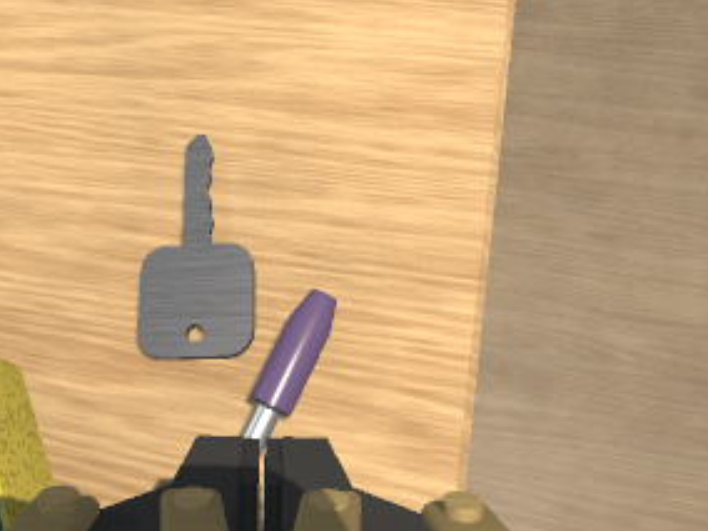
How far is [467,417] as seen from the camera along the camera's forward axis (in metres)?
0.177

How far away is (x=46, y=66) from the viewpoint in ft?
0.677

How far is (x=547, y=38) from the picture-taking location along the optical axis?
1.039 m

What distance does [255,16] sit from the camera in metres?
0.208

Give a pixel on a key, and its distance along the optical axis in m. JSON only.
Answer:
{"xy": [198, 280], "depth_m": 0.183}

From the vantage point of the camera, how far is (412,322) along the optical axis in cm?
18.2

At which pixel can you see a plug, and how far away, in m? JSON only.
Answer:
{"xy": [290, 365], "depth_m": 0.171}

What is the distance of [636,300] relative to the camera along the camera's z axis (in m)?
0.933

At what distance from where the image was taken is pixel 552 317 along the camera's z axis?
93.0cm
